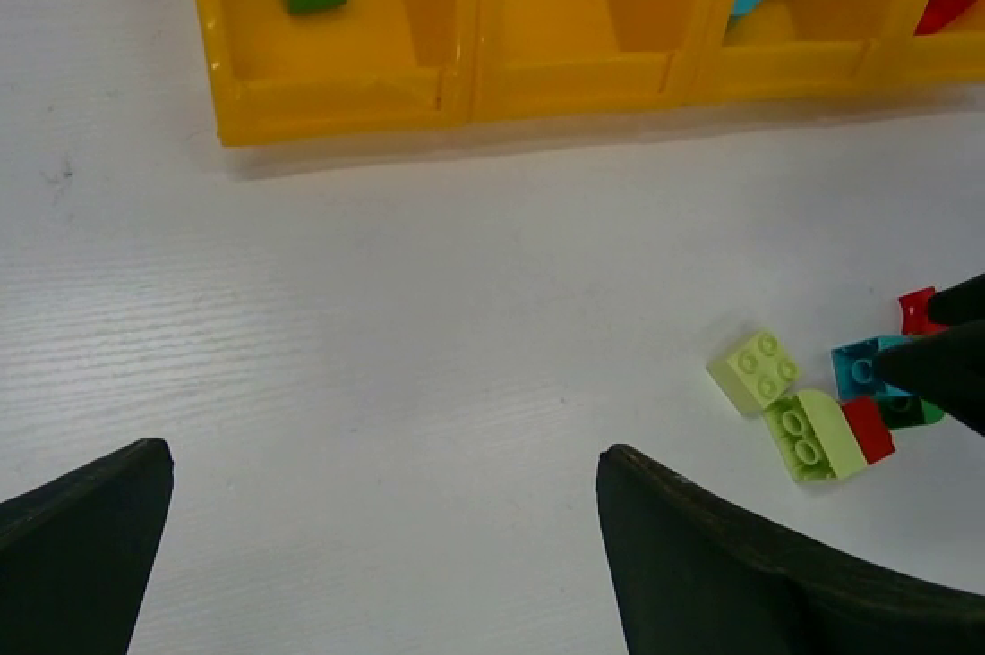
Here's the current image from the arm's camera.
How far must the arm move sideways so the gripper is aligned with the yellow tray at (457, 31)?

right by 0.028 m

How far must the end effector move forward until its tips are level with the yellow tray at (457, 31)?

0.234 m

